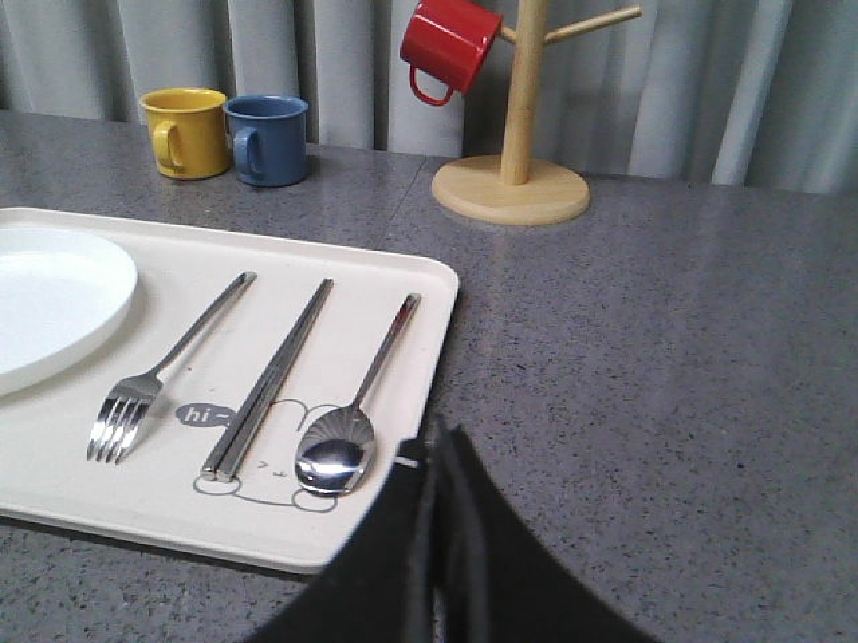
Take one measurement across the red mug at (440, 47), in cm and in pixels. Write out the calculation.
Physical size ≈ 7.0 cm
Edge pixels: (407, 31), (480, 67)
Size in the image = √((480 − 407)² + (67 − 31)²) = 81 px
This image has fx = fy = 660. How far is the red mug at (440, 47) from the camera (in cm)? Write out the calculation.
Depth = focal length × physical size ÷ size in the image = 660 × 7.0 ÷ 81 = 57.0 cm
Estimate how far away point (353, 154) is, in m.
0.70
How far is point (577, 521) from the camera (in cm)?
30.0
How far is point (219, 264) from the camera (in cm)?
48.2
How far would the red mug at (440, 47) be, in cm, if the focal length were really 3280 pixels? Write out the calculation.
Depth = focal length × physical size ÷ size in the image = 3280 × 7.0 ÷ 81 = 283.5 cm
